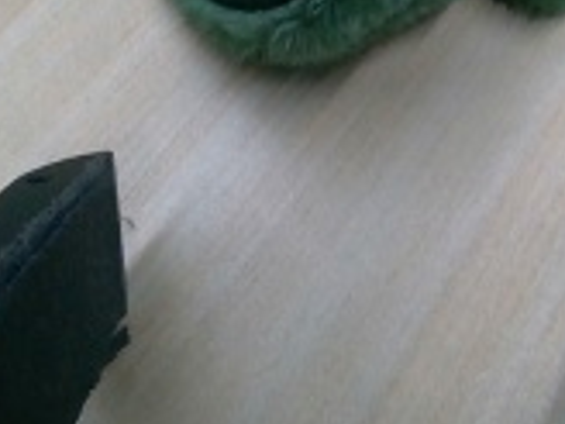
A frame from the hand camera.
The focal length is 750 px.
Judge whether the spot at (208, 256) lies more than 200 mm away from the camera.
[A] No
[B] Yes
A
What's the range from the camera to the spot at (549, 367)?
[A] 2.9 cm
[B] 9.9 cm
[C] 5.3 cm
B
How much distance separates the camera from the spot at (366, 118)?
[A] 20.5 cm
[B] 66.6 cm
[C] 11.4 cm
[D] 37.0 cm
C
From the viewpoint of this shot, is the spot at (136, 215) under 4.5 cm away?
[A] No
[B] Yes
A
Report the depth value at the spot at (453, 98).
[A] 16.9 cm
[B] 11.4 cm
B
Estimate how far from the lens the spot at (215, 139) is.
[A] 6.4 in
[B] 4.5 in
B
